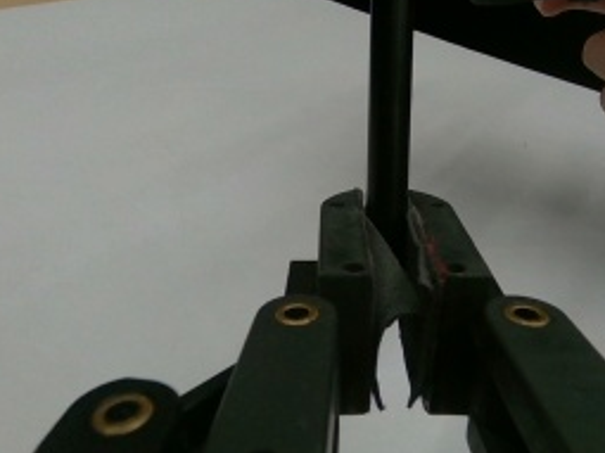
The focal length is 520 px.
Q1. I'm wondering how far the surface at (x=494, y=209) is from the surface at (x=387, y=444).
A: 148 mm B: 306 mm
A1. A

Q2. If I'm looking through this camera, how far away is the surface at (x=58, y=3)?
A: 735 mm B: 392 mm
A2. B

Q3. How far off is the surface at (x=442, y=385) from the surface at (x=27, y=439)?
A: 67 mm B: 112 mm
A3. B

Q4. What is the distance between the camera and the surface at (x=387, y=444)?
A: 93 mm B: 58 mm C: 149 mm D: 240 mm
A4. C

